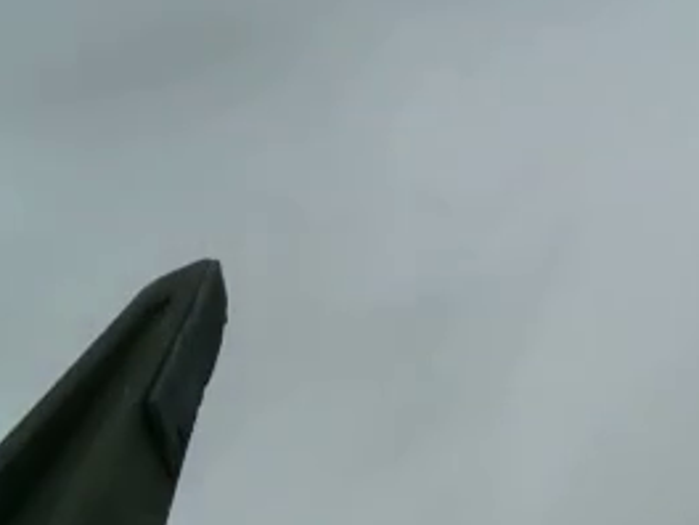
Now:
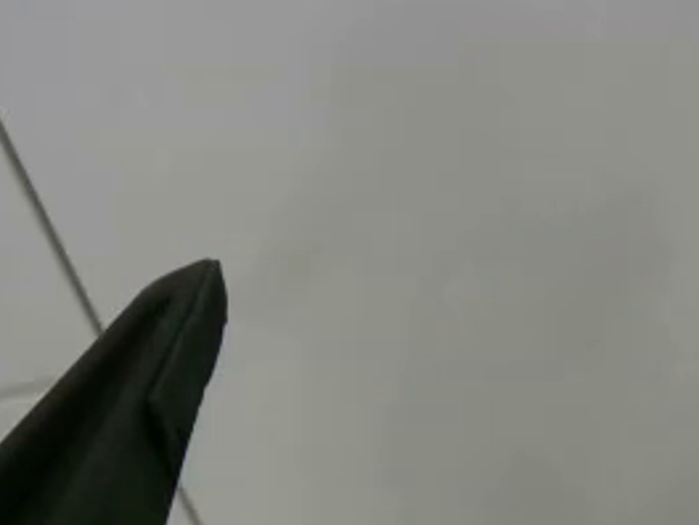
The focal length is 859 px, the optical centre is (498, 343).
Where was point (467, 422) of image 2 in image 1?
out of view
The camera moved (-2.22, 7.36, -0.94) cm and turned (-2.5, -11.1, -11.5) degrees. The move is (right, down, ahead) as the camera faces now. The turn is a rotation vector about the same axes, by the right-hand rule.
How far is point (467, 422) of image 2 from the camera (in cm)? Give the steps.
In image 1: out of view, so can't triangulate
Depth by eye ≈ 26.9 cm
